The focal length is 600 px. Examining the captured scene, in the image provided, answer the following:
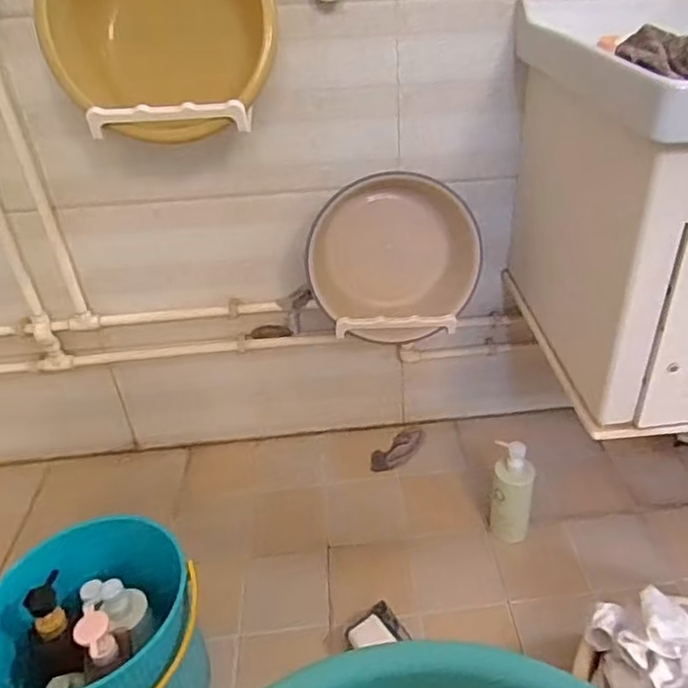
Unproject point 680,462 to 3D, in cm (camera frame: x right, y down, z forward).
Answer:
(73.5, 25.9, 128.7)

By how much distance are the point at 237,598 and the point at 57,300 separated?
623mm

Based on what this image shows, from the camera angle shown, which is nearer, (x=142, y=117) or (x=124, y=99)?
(x=142, y=117)

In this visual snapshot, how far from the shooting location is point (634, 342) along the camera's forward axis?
2.445 ft

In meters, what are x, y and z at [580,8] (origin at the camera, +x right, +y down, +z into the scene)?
(0.346, -0.492, 0.835)

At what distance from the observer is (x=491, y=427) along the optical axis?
1339mm

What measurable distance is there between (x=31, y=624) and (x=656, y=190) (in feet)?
3.214

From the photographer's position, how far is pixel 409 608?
3.443ft

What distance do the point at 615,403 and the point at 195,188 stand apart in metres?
0.775

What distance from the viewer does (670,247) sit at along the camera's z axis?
65.9cm

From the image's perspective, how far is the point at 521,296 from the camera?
1.088 metres

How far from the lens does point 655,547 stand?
108.7cm

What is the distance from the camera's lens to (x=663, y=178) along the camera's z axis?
2.020ft

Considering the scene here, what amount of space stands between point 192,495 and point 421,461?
1.570 feet

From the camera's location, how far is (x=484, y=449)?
1303mm

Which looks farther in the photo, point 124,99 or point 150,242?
point 150,242

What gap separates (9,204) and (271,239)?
17.12 inches

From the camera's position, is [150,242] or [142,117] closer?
[142,117]

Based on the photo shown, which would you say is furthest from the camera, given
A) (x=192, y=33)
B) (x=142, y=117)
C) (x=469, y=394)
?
(x=469, y=394)

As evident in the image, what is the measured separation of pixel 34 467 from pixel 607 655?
1167 millimetres

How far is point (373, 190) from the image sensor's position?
1049 millimetres

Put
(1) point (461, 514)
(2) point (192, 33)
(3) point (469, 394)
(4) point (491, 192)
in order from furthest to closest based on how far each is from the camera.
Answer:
(3) point (469, 394) → (1) point (461, 514) → (4) point (491, 192) → (2) point (192, 33)

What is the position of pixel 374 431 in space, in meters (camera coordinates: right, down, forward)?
(0.071, 0.198, 1.376)
